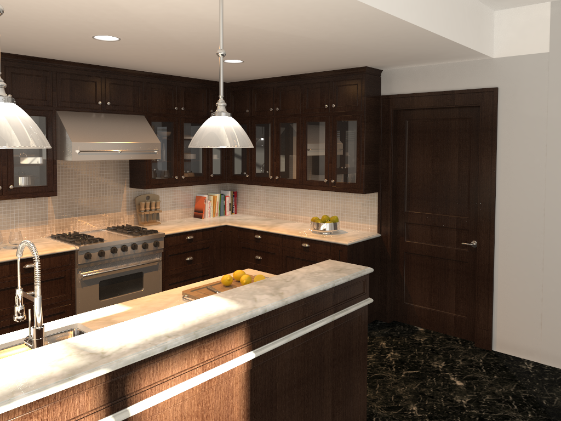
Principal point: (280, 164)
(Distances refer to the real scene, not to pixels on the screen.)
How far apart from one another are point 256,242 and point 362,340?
262cm

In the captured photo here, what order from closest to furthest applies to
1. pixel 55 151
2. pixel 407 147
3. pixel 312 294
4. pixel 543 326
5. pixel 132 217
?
pixel 312 294 → pixel 543 326 → pixel 55 151 → pixel 407 147 → pixel 132 217

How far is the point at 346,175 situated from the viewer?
4.93 m

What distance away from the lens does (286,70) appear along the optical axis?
5.00 m

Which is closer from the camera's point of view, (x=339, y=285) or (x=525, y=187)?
(x=339, y=285)

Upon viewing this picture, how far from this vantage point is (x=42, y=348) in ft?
5.65

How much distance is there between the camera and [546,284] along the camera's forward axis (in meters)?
4.02

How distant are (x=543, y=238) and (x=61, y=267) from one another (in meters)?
4.11

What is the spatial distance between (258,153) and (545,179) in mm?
3013

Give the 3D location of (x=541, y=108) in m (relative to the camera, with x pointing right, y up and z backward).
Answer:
(2.16, 0.46, -4.01)

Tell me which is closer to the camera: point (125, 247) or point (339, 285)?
point (339, 285)

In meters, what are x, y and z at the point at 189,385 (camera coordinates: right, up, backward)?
(-0.35, -0.85, -1.86)

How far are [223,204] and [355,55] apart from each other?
9.37 ft

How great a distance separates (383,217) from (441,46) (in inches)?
75.4

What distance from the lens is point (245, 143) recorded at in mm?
2265

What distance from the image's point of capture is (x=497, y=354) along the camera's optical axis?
4223 mm

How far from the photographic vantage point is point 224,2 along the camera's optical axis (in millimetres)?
2617

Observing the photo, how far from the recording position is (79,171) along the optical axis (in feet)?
16.2

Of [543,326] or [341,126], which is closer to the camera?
[543,326]

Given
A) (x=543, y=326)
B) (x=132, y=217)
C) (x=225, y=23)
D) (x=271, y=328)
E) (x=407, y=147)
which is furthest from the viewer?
(x=132, y=217)

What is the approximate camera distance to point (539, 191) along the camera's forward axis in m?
4.04

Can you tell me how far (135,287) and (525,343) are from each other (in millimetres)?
3602

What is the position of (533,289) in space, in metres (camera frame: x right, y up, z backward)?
(2.14, -1.05, -4.08)
